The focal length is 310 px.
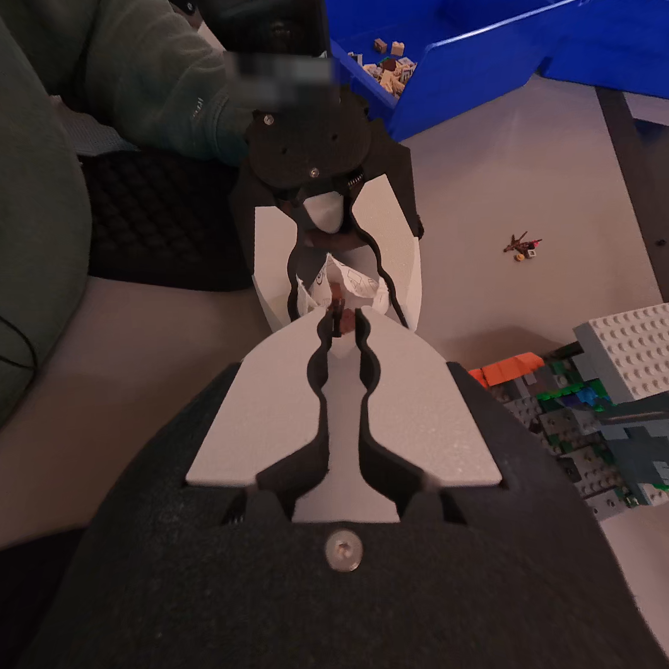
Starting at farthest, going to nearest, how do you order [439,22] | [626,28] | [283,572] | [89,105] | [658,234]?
[439,22] > [626,28] > [658,234] > [89,105] > [283,572]

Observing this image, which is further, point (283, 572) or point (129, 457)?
point (129, 457)

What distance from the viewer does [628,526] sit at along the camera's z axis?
0.232m

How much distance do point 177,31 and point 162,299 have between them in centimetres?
22.3

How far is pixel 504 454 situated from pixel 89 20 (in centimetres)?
39.9

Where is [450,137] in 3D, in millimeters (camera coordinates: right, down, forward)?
(141, -241, 372)

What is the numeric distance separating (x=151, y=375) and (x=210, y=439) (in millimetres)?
193

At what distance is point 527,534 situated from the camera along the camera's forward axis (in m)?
0.055

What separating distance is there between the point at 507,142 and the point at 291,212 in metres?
0.343

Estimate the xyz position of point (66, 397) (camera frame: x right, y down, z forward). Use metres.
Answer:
(-0.186, 0.043, 0.222)

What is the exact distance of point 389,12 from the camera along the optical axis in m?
0.422

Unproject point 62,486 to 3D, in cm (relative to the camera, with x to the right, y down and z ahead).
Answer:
(-17.2, 9.5, 20.4)

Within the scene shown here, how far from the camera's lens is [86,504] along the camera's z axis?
0.661 feet

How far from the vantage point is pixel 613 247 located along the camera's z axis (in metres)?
0.338

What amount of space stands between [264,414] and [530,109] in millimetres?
549

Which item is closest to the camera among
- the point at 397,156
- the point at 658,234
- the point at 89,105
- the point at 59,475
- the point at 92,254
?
the point at 397,156

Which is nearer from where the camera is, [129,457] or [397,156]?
[397,156]

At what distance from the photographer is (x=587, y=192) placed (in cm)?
36.6

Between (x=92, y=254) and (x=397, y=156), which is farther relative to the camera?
(x=92, y=254)

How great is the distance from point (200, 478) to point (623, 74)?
0.709 m

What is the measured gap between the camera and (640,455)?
0.737ft

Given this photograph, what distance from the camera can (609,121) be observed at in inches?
16.80

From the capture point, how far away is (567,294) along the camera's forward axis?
306 mm
